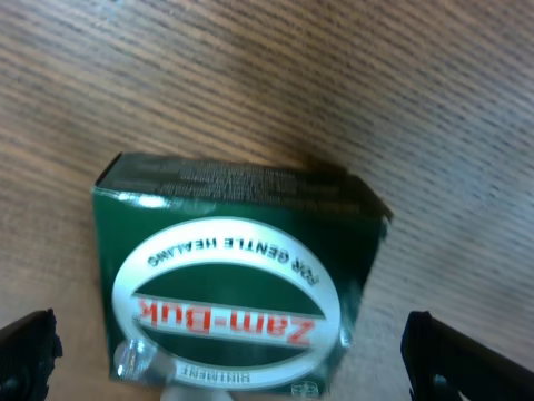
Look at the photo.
in-plane offset from the gripper's centerline to the green box at pixel (239,243)	right 3 millimetres / up 29 millimetres
